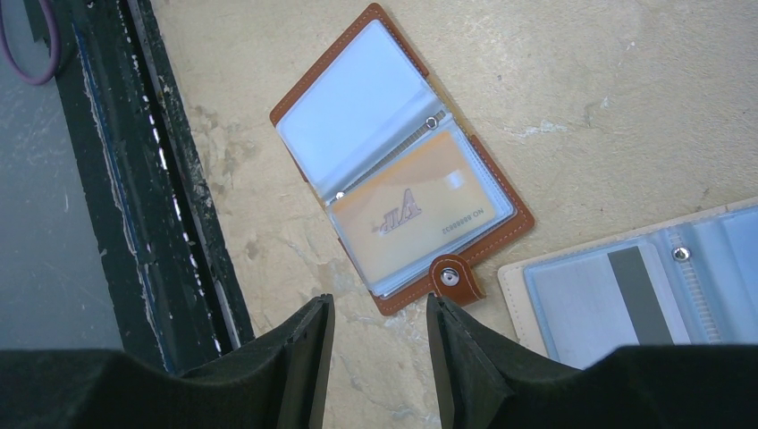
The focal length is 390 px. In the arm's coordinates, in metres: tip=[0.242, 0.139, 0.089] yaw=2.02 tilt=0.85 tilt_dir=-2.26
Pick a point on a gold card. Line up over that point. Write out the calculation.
Gold card: pixel (416, 215)
Where the gripper would land: (431, 263)
Offset right in the picture: about -0.015 m
Offset up in the picture: about 0.024 m
Picture right, in the arm's axes = (cos(yaw), sin(yaw)) = (cos(2.02), sin(2.02)) = (-0.434, 0.901)
Picture up, in the arm's axes = (-sin(yaw), cos(yaw)) = (-0.901, -0.434)
Move = offset right * picture right + offset up * picture up = -0.015 * (-0.434, 0.901) + 0.024 * (-0.901, -0.434) = (-0.015, -0.024) m
New position = tip + move = (0.242, 0.139) + (-0.015, -0.024) = (0.227, 0.115) m
Distance to move = sqrt((-0.015)^2 + (-0.024)^2) = 0.028 m
Lined up already (within 0.02 m)? 0.028 >= 0.02, so no
